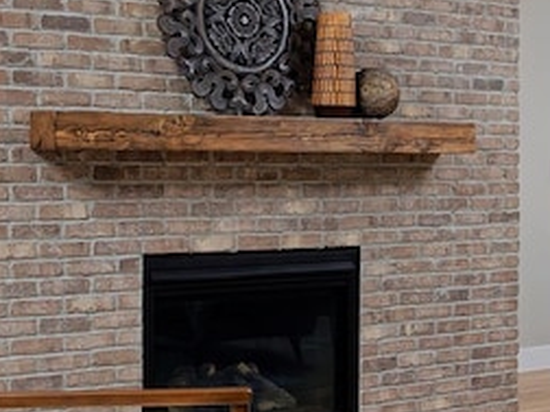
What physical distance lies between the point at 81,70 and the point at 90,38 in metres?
0.12

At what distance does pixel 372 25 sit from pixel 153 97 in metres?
1.03

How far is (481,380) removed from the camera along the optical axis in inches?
196

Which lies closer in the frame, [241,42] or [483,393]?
[241,42]

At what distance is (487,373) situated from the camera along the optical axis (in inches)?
197

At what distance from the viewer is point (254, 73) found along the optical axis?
4.23m

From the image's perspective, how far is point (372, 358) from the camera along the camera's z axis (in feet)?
15.2

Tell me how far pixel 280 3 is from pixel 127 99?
72 cm

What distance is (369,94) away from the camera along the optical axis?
173 inches

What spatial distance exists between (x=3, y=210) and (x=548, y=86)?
3716 millimetres

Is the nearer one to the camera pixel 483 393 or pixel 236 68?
pixel 236 68

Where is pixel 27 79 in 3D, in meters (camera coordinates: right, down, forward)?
(-0.83, -0.42, 3.84)

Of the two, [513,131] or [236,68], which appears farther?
[513,131]

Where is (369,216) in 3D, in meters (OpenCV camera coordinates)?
(0.38, 0.04, 4.63)

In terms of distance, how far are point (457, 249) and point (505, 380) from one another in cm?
65

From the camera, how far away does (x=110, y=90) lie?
400 centimetres

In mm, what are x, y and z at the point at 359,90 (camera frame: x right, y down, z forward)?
(325, -447, 4424)

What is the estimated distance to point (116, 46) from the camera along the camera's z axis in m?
4.01

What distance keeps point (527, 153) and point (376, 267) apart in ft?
6.86

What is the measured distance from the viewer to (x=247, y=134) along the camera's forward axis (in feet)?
13.3

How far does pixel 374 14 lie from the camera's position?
181 inches
